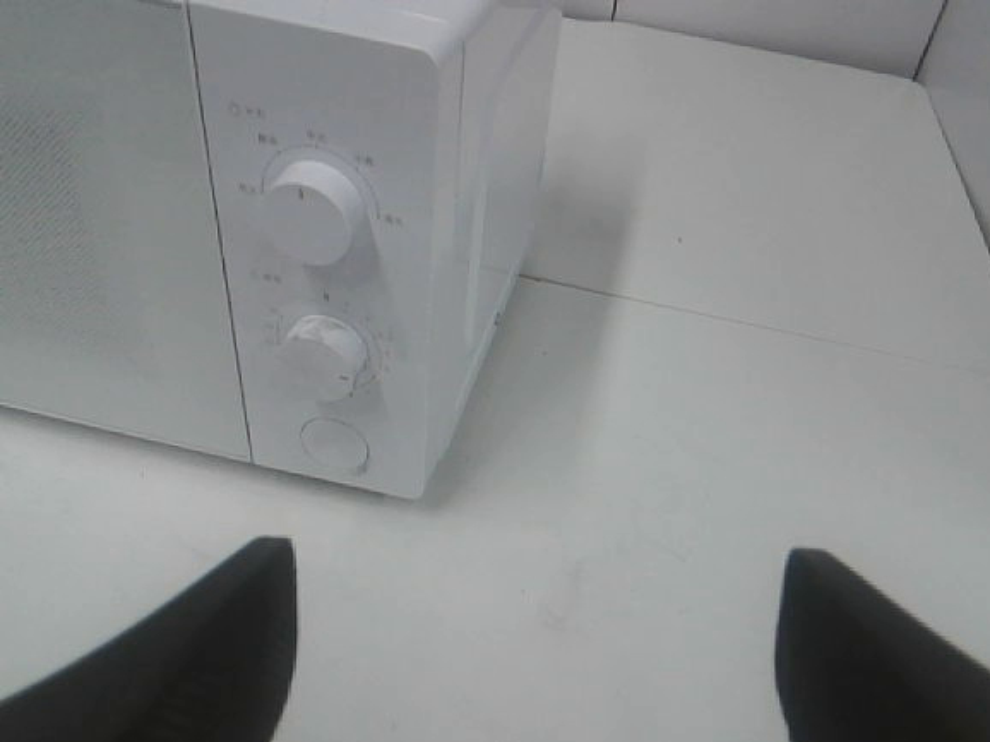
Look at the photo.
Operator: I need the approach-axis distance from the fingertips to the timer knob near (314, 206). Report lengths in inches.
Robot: 8.8
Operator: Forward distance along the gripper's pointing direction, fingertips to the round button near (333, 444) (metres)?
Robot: 0.289
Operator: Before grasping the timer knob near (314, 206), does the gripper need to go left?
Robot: Yes.
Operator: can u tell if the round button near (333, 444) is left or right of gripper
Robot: left
